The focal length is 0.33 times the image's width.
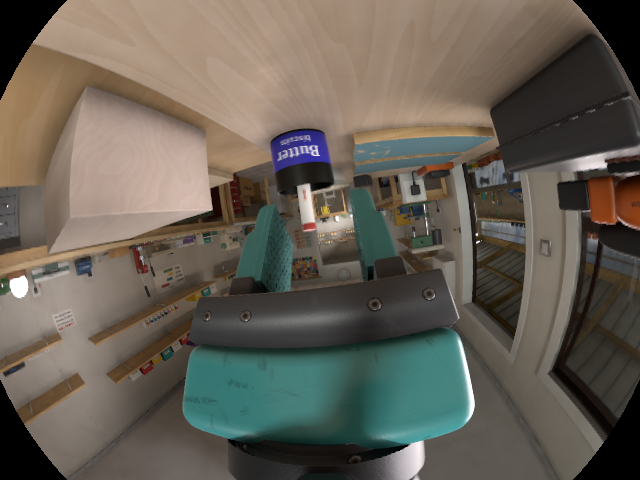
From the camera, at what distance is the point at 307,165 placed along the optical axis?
26.0 centimetres

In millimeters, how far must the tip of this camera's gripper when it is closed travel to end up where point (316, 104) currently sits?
150

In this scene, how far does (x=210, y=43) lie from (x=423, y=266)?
3.512 meters

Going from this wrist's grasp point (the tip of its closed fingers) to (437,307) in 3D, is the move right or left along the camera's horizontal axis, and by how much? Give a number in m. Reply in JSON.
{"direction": "right", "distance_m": 0.037}

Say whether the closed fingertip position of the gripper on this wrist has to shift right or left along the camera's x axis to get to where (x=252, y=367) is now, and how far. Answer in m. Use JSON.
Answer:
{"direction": "left", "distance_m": 0.019}

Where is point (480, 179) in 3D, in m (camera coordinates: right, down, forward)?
(3.510, -1.323, 3.530)

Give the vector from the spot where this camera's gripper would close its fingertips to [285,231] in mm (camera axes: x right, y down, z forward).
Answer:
(-21, 7, 2)

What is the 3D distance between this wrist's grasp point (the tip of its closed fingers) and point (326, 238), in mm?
7443

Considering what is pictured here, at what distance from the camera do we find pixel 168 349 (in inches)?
56.17

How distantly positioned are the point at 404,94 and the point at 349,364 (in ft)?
0.832

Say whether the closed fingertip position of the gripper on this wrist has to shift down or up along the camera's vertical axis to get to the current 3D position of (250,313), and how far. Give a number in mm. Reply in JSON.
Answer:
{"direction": "down", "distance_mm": 38}

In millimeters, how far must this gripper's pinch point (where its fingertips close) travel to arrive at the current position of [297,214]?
4799

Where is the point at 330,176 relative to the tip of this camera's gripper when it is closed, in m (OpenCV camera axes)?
(0.015, -0.075, 0.150)

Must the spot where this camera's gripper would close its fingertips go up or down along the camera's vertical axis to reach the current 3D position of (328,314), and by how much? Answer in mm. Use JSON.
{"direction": "down", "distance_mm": 35}

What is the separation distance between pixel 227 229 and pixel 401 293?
2701 millimetres

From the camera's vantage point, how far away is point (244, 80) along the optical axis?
129 millimetres

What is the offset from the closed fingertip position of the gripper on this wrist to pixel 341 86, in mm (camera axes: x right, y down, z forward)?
(22, -136, 34)

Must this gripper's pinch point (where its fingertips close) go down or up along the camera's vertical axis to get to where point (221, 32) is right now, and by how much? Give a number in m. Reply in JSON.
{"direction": "up", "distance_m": 0.112}

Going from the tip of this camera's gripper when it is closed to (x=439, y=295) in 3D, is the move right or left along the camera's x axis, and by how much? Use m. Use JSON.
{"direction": "right", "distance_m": 0.038}

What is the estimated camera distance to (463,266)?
1.739 metres
